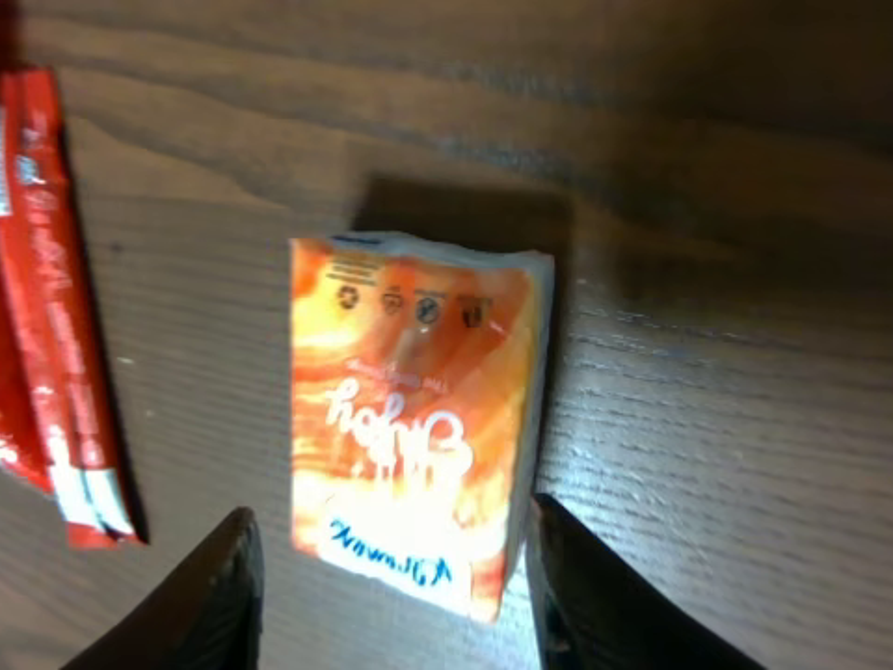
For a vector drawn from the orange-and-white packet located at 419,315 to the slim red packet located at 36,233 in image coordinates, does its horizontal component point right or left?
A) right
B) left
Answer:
B
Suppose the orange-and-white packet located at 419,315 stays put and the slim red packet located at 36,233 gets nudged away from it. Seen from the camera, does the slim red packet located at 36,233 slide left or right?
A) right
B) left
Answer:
B
